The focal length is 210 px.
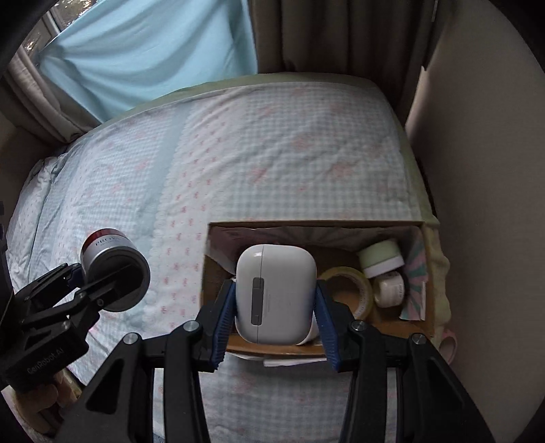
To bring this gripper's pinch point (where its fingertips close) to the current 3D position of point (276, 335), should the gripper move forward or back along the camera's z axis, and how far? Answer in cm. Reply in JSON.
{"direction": "back", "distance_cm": 2.9}

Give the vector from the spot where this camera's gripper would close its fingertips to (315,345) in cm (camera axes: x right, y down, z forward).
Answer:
(5.3, 10.7, 10.7)

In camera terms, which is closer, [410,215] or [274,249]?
[274,249]

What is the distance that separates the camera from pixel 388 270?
10.21 inches

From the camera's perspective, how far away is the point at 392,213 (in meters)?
0.352

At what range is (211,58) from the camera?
646mm

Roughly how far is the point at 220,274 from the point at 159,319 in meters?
0.191

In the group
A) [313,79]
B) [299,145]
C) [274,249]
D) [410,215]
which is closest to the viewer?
[274,249]

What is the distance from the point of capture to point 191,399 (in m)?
0.043

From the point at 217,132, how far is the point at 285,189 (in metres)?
0.253

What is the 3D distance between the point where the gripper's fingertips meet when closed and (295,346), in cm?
15.6

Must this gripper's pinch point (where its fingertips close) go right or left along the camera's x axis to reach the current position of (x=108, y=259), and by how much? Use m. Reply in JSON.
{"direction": "left", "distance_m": 0.107}

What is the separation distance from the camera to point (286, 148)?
1.400ft

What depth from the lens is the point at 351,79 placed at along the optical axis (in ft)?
1.646

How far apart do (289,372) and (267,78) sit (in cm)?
75.4

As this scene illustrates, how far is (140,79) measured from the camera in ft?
2.201

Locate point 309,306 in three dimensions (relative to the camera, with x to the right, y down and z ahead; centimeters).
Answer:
(1.9, 3.8, 10.3)

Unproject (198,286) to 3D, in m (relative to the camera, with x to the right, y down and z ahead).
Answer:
(-0.139, 0.100, 0.366)

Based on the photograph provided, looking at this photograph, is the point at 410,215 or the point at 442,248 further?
the point at 442,248

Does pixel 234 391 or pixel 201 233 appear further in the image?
pixel 201 233

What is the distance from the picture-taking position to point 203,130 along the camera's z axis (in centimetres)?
48.8

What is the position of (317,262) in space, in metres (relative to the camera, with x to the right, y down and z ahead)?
(0.075, 0.050, 0.342)

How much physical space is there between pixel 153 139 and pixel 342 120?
21.22 inches

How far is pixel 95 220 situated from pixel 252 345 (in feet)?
1.903

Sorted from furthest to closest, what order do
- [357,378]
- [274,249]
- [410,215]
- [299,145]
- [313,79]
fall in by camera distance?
[313,79] > [299,145] > [410,215] > [274,249] > [357,378]

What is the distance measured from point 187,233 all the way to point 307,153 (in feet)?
0.985

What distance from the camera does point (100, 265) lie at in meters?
0.099
